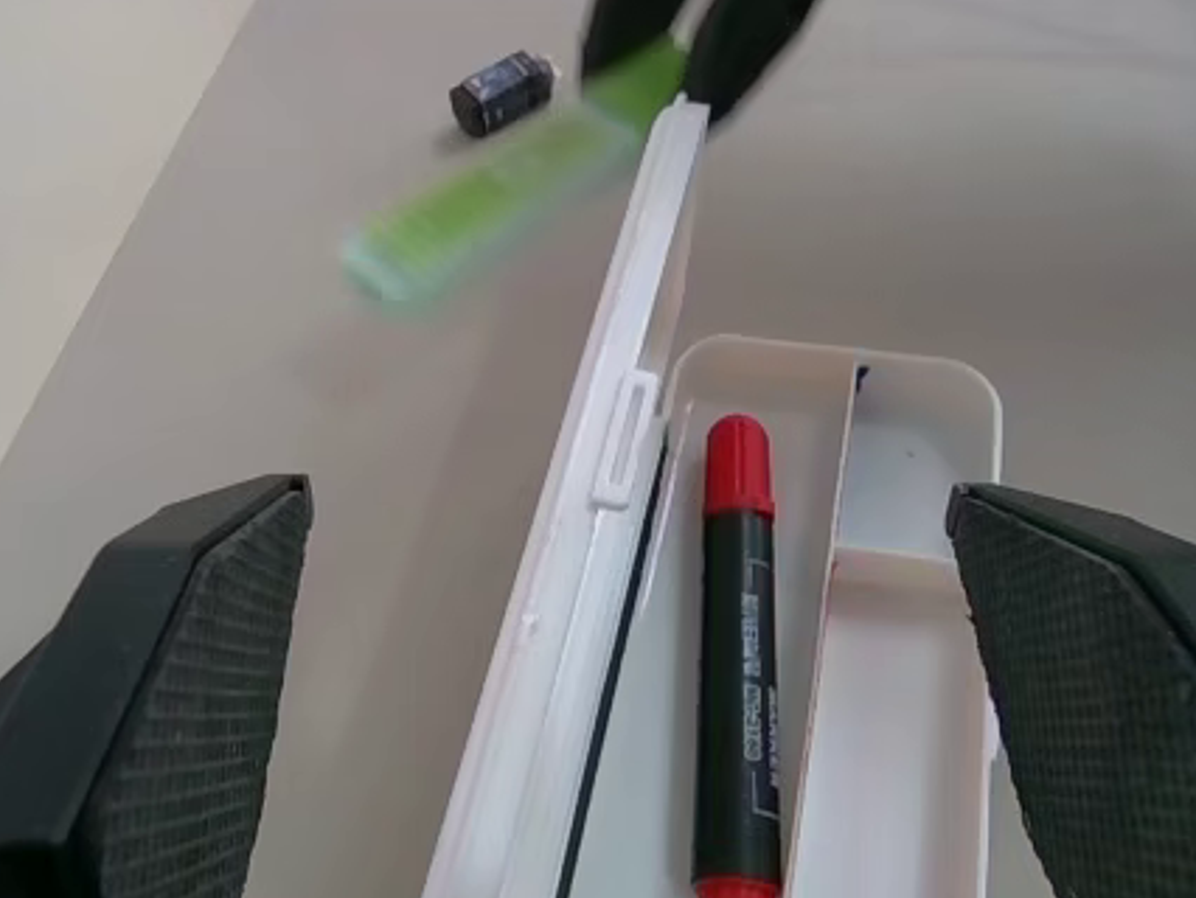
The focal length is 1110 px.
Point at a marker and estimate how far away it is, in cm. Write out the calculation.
Location: (739, 702)
Edge pixels: (700, 669), (773, 669)
Apparent size = 773 - 700 = 73 px
Actual size ≈ 1.6 cm
Distance = focal length * actual size / apparent size = 1110 * 1.6 / 73 = 24.3 cm
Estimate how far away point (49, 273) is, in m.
0.371
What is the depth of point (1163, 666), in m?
0.069
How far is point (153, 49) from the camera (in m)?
0.429
